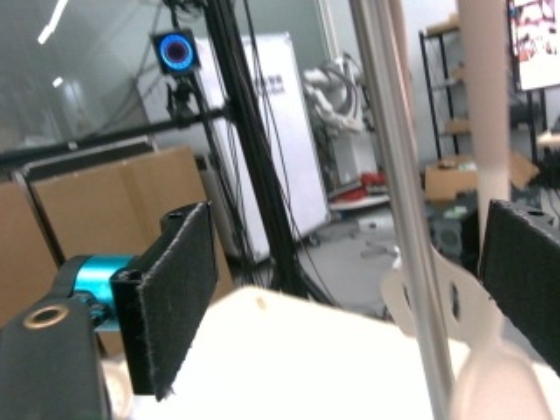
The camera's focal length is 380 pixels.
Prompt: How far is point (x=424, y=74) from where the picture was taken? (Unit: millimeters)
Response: 2948 mm

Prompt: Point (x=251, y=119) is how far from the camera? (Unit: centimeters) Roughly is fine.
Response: 147 cm

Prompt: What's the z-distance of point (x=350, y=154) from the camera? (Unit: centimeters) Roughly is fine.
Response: 296 cm

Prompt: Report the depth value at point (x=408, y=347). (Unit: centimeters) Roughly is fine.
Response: 46 cm

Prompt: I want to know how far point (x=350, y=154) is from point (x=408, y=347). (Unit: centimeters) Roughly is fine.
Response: 260 cm

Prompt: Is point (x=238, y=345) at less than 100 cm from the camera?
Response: Yes

